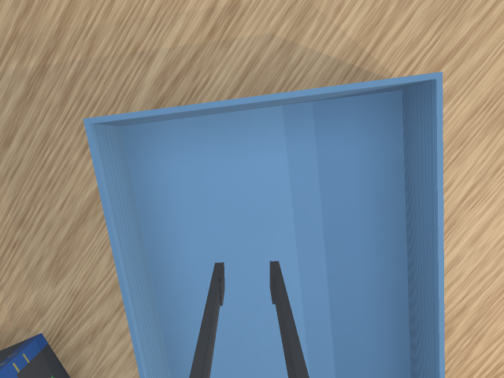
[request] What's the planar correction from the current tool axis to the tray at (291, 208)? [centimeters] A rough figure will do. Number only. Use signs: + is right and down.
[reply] (4, -1)
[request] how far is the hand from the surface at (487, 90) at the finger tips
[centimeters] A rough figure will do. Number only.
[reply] 22
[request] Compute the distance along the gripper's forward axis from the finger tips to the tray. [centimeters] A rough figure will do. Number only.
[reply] 9
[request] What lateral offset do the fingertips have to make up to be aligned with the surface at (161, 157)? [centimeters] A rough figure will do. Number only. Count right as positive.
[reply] -7
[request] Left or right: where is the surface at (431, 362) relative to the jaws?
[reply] right
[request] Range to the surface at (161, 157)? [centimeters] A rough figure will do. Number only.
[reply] 23
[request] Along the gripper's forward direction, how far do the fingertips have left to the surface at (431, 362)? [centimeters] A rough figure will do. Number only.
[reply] 5
